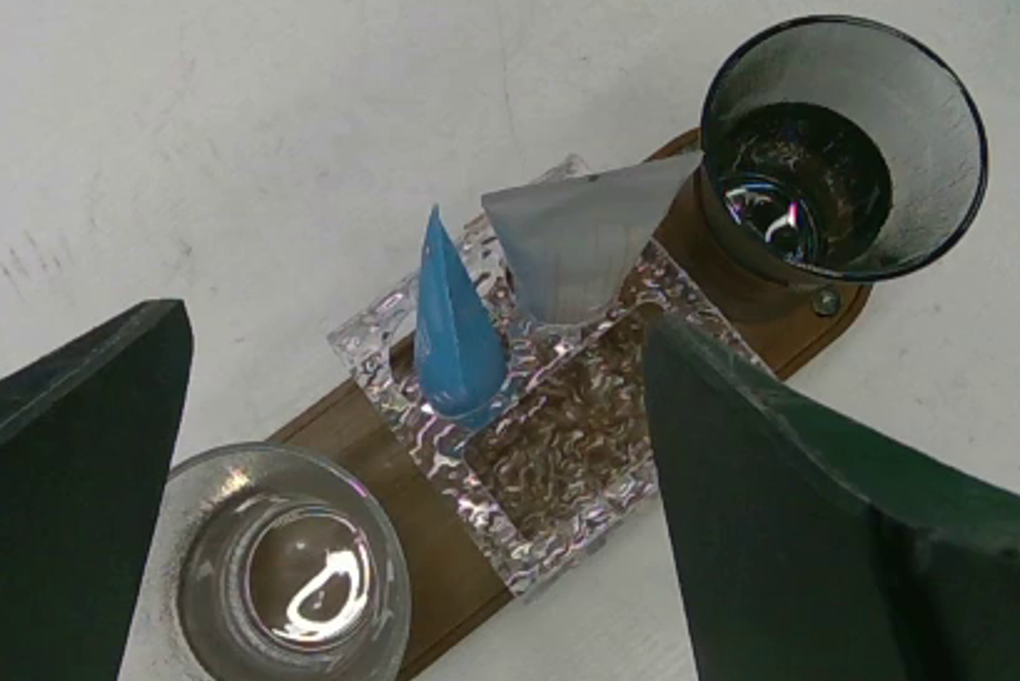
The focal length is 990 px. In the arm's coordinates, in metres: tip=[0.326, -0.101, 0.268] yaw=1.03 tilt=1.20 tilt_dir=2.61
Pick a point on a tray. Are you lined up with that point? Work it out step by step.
Tray: pixel (457, 592)
Going straight down, the gripper lands at: (449, 434)
Gap right in the image ≈ 0.001 m
Gap up in the image ≈ -0.048 m
Image right, in the arm's axes = (cos(yaw), sin(yaw)) = (cos(1.03), sin(1.03)) = (0.515, 0.857)
Image up, in the arm's axes = (-sin(yaw), cos(yaw)) = (-0.857, 0.515)
Move = gap right × image right + gap up × image up = 0.001 × (0.515, 0.857) + (-0.048) × (-0.857, 0.515) = (0.042, -0.024) m
New position = tip + move = (0.326, -0.101) + (0.042, -0.024) = (0.368, -0.125) m
Distance to move = √(0.042² + (-0.024)²) = 0.048 m
Lined up (within 0.02 m)? 0.048 ≥ 0.02, so no
